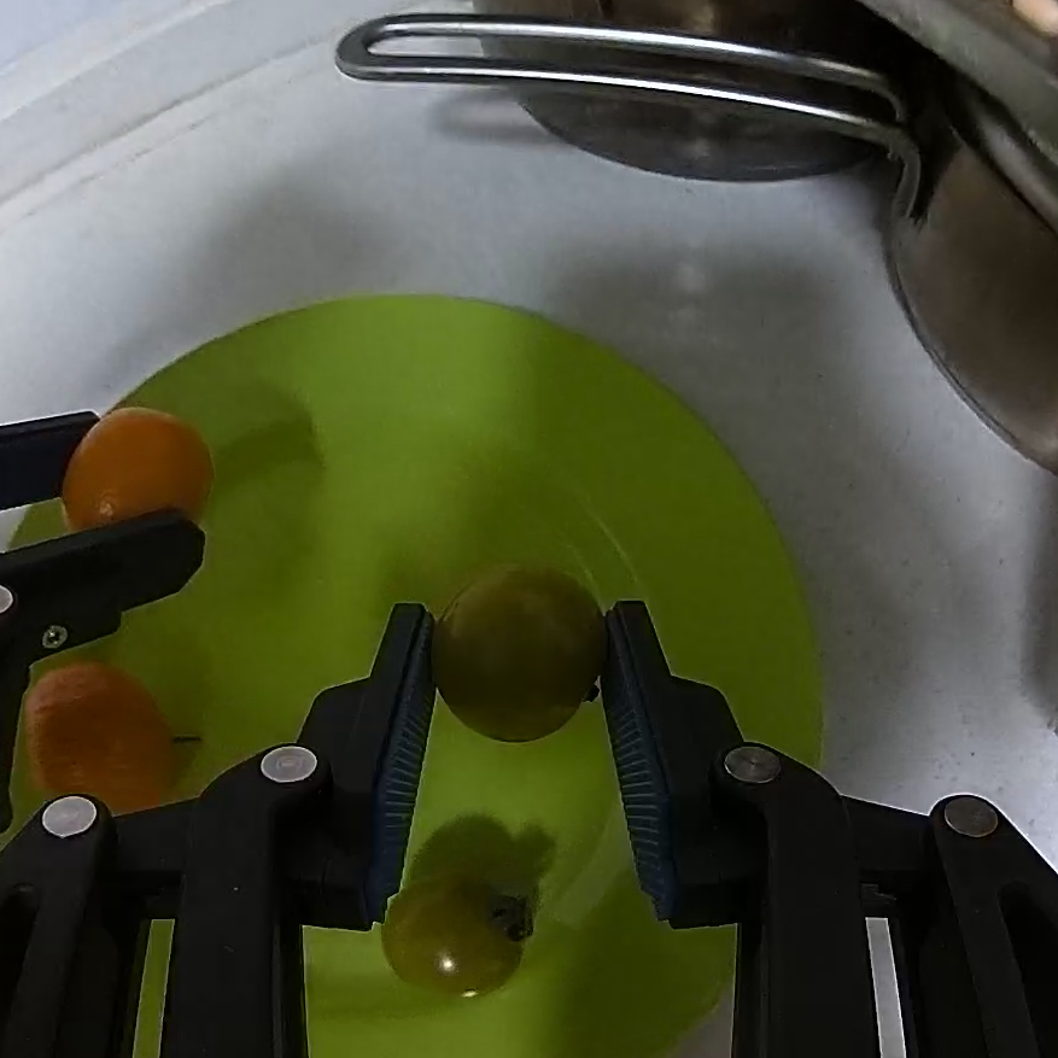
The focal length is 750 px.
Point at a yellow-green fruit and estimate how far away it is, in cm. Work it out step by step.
Location: (522, 641)
Endpoints: (455, 597), (581, 703)
Apparent size = √((581 − 455)² + (703 − 597)²) = 165 px
Actual size ≈ 2.5 cm
Distance from the camera = focal length × actual size ÷ apparent size = 750 × 2.5 ÷ 165 = 11.4 cm
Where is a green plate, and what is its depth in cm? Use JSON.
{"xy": [396, 445], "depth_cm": 19.7}
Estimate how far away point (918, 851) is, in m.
0.061
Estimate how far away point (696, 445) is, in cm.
17.1
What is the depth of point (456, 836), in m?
0.146
